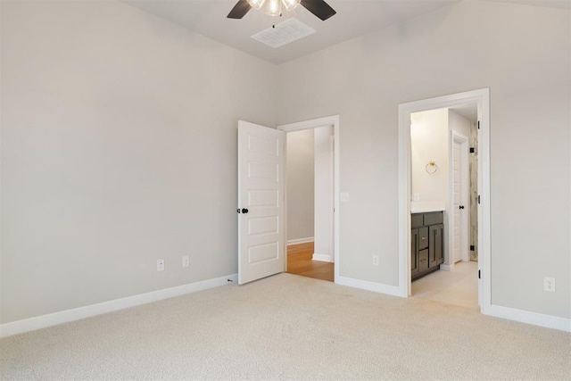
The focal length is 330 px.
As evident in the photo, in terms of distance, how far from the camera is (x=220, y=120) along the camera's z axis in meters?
4.03

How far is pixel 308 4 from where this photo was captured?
234 cm

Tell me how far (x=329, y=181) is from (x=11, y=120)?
13.8 ft

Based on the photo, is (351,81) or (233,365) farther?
(351,81)

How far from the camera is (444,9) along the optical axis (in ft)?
10.6

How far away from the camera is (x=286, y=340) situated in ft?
7.95

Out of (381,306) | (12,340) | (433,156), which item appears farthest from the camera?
(433,156)

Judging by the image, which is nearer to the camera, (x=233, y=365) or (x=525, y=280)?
(x=233, y=365)

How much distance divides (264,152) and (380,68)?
1.73 meters

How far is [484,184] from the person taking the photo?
2980 millimetres

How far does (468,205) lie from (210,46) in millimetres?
4892

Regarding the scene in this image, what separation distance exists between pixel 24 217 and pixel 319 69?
11.6ft

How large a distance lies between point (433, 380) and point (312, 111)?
331 centimetres

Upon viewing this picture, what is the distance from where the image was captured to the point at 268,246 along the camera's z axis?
4.37m

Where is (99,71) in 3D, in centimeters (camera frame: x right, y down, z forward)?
(-172, -109, 300)

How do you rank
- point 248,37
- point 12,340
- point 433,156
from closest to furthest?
1. point 12,340
2. point 248,37
3. point 433,156

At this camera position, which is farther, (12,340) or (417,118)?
(417,118)

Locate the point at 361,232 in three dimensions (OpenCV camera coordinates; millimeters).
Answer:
(903, 497, 3855)

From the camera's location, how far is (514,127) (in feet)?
9.34

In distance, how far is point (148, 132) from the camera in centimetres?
335

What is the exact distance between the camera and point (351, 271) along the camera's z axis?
392 centimetres

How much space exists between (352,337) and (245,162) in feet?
7.78

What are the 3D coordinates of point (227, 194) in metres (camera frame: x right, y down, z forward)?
(-0.73, 0.06, 4.08)
